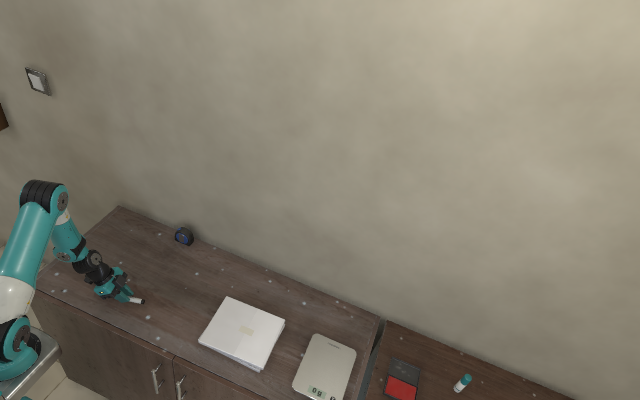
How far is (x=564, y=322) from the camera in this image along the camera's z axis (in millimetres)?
1291

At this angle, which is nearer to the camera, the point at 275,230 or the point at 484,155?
the point at 484,155

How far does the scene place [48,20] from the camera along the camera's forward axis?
1.290 m

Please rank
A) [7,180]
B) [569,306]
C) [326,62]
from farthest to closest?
[7,180]
[569,306]
[326,62]

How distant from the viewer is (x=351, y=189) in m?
1.271

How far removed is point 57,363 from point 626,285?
2.372 m

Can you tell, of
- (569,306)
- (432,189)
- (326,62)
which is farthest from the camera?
(569,306)

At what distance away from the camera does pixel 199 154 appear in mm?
1411

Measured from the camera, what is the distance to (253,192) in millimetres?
1430

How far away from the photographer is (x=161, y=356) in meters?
1.335

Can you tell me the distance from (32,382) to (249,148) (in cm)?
85.5

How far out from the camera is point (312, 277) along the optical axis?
1.597 meters

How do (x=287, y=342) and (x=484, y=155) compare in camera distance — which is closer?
(x=484, y=155)

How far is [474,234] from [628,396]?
835 millimetres

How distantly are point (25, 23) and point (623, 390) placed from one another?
7.641ft

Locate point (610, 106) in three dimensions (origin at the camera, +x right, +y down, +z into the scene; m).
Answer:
(0.631, -0.203, 0.887)

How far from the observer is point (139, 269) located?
1.546 metres

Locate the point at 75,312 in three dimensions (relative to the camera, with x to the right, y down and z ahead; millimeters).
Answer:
(-827, 380, 1380)

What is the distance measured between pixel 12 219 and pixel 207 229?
1316mm

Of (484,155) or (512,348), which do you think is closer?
(484,155)

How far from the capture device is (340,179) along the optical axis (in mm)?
1262

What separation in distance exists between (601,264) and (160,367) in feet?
4.609

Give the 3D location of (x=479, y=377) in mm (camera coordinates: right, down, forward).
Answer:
(578, 643, 1478)
